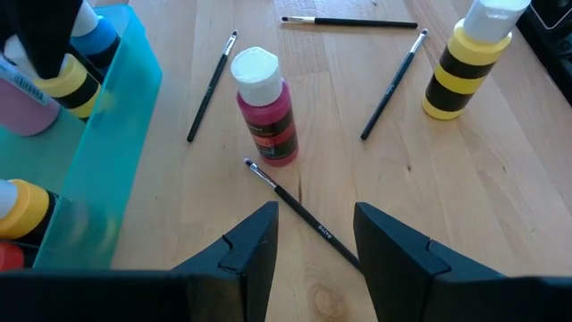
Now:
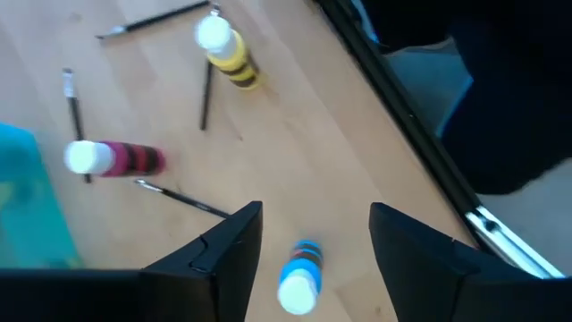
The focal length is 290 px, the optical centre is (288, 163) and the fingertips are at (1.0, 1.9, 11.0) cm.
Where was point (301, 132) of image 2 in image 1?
[502, 192]
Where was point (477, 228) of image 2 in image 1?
out of view
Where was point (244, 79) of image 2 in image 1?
[459, 91]
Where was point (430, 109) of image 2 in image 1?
out of view
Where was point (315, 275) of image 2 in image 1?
out of view
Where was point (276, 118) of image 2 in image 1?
[467, 163]
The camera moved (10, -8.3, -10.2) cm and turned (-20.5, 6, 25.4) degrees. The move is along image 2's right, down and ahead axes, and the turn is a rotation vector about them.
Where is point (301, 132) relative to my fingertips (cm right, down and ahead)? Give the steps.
Same point in image 1: (502, 192)
Lens distortion: small
With the camera's turn undone = (502, 192) rotated by (20.5, -6, -25.4) degrees = (443, 0)
Disparity in x = 443 - 301 = 142 px
Pixels from centre = 443 - 288 = 155 px
Depth = (focal length × move right - pixels from centre × move ahead) / disparity = (290 × 10 - 155 × (-10.2)) / 142 = (2900 - (-1581)) / 142 = 4481 / 142 = 31.6 cm
Right of the camera = (x - centre x) × depth / focal length = (301 - 288) × 31.6 / 290 = 1.4 cm
Down from the camera = (y - centre y) × depth / focal length = (132 - 163) × 31.6 / 290 = -3.4 cm
Offset = (right, down, depth) - fingertips = (1.4, -3.4, 31.6) - (1.0, 1.9, 11.0) = (0.4, -5.3, 20.6) cm
Would closing now pinch that exact spot? no
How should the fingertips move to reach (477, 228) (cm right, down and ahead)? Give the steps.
Same point in image 1: out of view, so can't triangulate
Estimated depth ≈ 27.5 cm
Right of the camera ≈ 18.1 cm
Down from the camera ≈ 6.2 cm
Offset = (right, down, depth) - fingertips = (18.1, 6.2, 27.5) - (1.0, 1.9, 11.0) = (17.1, 4.3, 16.5) cm
Would closing now pinch that exact spot? no
